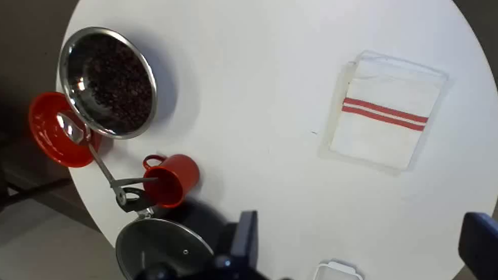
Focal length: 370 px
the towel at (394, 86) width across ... 14.7cm
